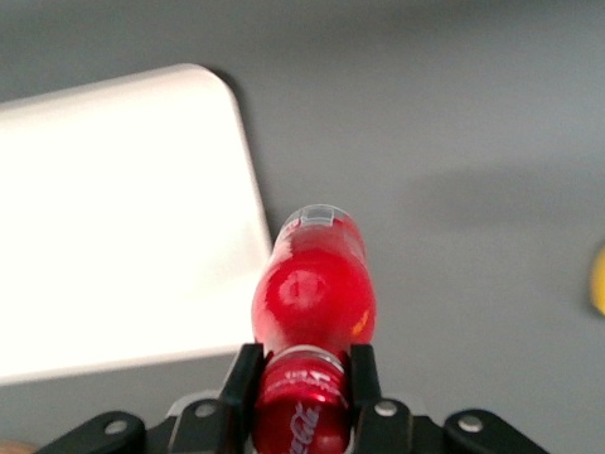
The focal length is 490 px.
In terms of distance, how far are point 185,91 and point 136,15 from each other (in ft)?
0.241

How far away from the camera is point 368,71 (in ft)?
1.305

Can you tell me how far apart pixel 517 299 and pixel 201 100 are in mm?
338

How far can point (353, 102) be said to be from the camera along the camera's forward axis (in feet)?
1.333

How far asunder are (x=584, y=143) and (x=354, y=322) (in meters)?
0.332

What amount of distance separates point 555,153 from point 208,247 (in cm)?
31.9

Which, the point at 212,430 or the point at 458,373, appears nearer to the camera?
the point at 212,430

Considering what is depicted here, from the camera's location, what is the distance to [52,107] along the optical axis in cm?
44.0

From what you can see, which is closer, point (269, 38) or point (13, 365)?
point (269, 38)

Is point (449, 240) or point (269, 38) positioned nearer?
point (269, 38)

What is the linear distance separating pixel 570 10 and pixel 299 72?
223 millimetres

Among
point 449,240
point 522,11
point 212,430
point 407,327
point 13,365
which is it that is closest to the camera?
point 212,430

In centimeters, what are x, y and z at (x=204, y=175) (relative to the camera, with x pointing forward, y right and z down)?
(43.8, -8.7, -4.6)

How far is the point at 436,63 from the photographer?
38.9 centimetres

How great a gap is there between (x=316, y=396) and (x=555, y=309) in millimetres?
396

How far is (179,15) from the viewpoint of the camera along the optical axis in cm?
40.4

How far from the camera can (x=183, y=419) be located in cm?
10.8

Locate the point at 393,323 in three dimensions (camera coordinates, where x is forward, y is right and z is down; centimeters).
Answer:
(46.3, 8.7, 9.2)

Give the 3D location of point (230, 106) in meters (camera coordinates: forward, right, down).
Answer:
(0.418, -0.062, -0.104)

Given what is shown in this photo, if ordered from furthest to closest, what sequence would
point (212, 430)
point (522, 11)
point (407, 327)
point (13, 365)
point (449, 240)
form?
point (13, 365) → point (407, 327) → point (449, 240) → point (522, 11) → point (212, 430)

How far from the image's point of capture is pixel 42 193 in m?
0.465

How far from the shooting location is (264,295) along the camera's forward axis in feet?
0.577

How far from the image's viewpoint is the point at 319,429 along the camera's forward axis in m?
0.121
